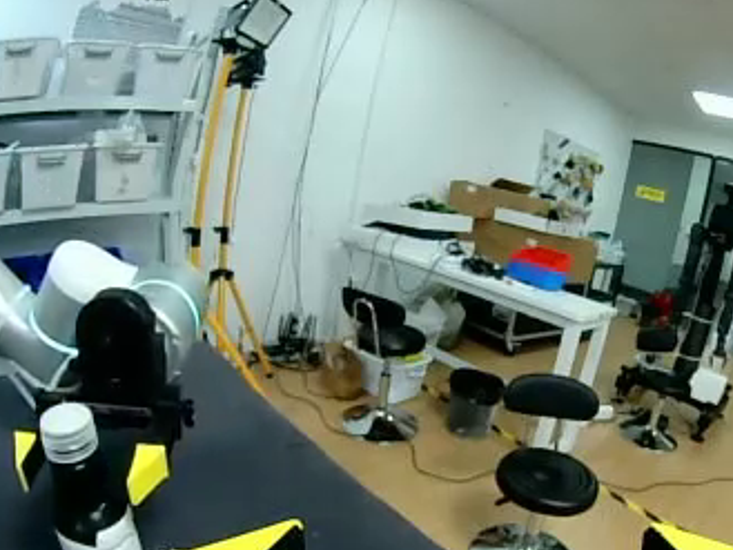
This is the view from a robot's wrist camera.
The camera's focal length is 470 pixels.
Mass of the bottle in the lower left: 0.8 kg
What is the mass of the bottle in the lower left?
The bottle has a mass of 0.8 kg.
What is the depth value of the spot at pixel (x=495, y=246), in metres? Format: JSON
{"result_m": 2.89}
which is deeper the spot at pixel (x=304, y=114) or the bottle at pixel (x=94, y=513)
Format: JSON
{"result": "spot at pixel (x=304, y=114)"}
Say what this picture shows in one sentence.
It shows a robotics workspace where a gripper with yellow-tipped fingers is at a dark-topped table, with shelves, a white workbench and black stools around the room.
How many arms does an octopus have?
Eight arms
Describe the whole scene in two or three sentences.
The room looks like a lab or workshop with white walls and a light brown floor. A dark table with robot equipment is in the foreground, and shelves of white bins stand at the left. Farther back there are black stools, a white workbench with boxes and other items on it, and a grey door.
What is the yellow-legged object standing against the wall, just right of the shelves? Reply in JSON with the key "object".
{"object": "tripod light stand"}
